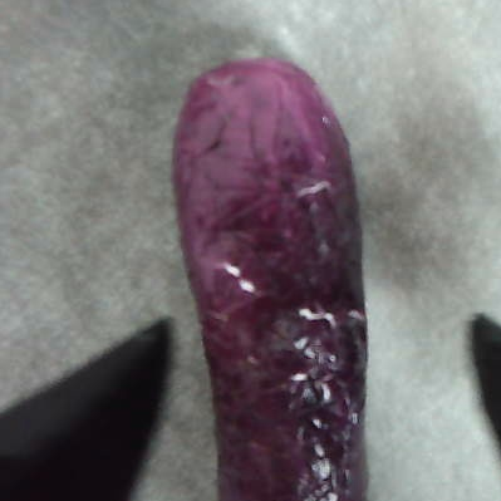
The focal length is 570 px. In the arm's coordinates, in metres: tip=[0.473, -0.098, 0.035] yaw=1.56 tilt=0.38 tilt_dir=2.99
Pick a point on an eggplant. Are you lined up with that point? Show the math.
Eggplant: pixel (275, 333)
Where the gripper would land: (320, 334)
Gap right in the picture ≈ -0.009 m
Gap up in the picture ≈ 0.005 m
Picture right, in the arm's axes = (cos(yaw), sin(yaw)) = (cos(1.56), sin(1.56)) = (0.011, 1.000)
Picture up, in the arm's axes = (-sin(yaw), cos(yaw)) = (-1.000, 0.011)
Move = gap right × picture right + gap up × picture up = -0.009 × (0.011, 1.000) + 0.005 × (-1.000, 0.011) = (-0.005, -0.009) m
Goal = tip + move = (0.473, -0.098) + (-0.005, -0.009) = (0.468, -0.107) m
Distance to move = √((-0.005)² + (-0.009)²) = 0.010 m
Lined up (within 0.02 m)? 0.010 < 0.02, so yes
